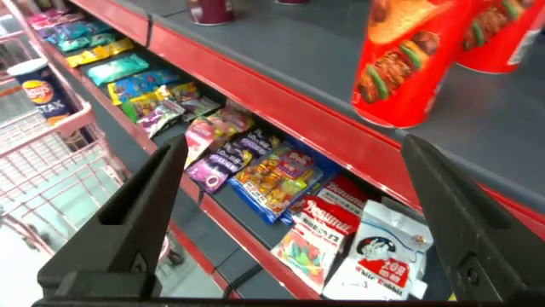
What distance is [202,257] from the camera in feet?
3.33

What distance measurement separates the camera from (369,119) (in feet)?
0.75

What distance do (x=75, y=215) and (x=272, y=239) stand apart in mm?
1087

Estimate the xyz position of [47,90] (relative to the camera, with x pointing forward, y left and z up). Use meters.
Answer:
(0.570, 0.463, 0.132)

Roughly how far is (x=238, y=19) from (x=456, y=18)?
32.4cm

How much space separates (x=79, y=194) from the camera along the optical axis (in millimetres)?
1315

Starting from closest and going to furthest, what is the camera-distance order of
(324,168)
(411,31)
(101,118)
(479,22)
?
(411,31) < (479,22) < (324,168) < (101,118)

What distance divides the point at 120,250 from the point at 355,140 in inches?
8.00

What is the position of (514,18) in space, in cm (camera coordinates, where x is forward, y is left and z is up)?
(25.8, -22.4, 12.6)

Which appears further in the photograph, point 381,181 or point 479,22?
point 479,22

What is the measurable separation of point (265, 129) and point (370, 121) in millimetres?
638

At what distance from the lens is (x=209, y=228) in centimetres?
108.4

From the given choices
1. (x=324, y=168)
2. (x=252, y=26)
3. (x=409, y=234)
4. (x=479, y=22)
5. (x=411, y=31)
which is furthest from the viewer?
(x=324, y=168)

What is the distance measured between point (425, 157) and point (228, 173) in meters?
0.65

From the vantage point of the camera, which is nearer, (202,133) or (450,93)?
(450,93)

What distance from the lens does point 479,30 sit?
0.922 feet

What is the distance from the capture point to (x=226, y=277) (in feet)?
3.15

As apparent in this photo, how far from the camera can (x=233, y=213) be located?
66.2 cm

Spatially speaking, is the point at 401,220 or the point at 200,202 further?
the point at 200,202

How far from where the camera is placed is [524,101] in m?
0.26

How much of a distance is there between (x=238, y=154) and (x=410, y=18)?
0.64m

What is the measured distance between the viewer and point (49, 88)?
22.51 inches

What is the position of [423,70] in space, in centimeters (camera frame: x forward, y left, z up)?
(18.6, -10.1, 5.7)
